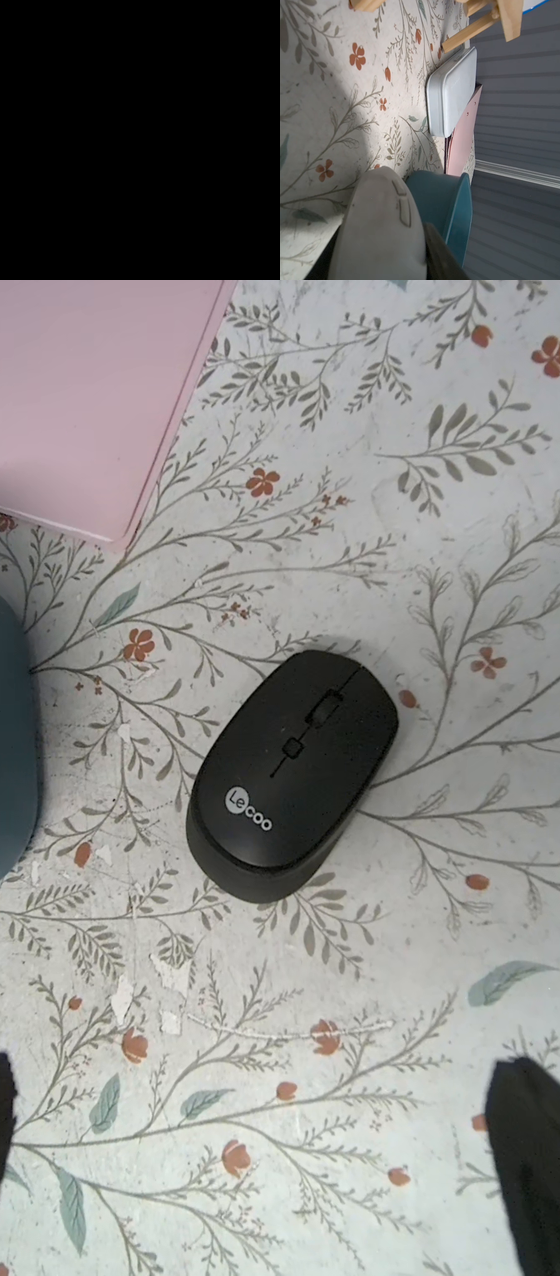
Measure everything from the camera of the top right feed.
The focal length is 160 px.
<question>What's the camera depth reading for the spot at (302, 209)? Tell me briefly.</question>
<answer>I'd say 8.7 centimeters.</answer>
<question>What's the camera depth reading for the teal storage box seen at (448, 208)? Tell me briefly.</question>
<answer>I'd say 16.9 centimeters.</answer>
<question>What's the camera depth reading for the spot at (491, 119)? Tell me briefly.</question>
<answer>I'd say 68.1 centimeters.</answer>
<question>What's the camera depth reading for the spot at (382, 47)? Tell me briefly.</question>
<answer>I'd say 13.7 centimeters.</answer>
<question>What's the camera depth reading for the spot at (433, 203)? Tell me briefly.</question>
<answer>I'd say 17.6 centimeters.</answer>
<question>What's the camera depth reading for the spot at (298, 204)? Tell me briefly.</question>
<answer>I'd say 8.4 centimeters.</answer>
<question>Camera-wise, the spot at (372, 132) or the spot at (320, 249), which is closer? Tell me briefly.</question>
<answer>The spot at (320, 249) is in front.</answer>
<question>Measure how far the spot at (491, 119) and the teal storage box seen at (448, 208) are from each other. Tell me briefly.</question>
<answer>My estimate is 57.5 centimeters.</answer>
